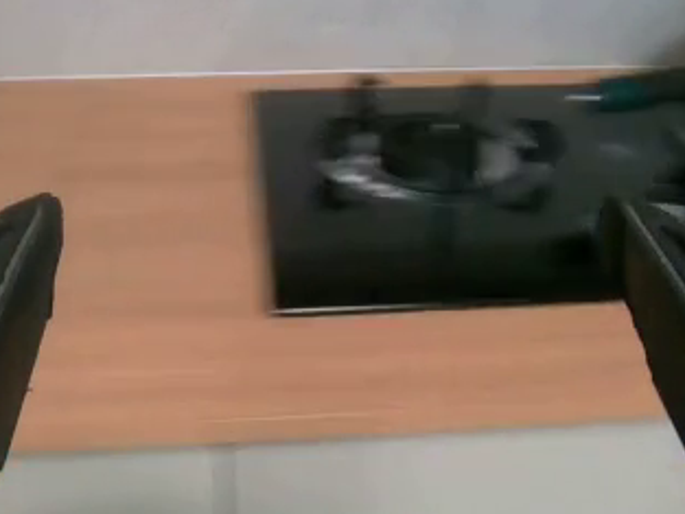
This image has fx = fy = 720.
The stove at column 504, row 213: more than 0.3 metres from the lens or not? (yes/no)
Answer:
yes
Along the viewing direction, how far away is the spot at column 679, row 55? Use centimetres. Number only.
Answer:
101.2
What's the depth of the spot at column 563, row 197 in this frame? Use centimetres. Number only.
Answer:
68.4
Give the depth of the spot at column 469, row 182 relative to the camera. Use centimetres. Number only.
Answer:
68.4
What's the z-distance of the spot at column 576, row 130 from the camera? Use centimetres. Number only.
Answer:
80.4
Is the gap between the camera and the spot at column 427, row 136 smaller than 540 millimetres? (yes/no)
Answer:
no
